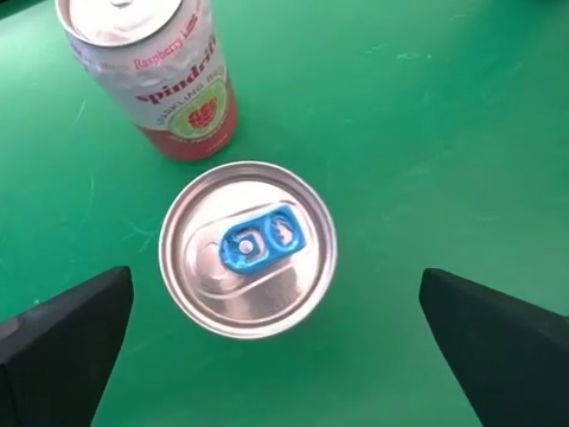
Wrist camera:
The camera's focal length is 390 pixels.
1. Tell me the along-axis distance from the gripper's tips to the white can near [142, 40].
Roughly 0.068 m.
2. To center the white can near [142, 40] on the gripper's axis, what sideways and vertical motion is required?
It's 0.050 m left and 0.069 m up in the gripper's frame.
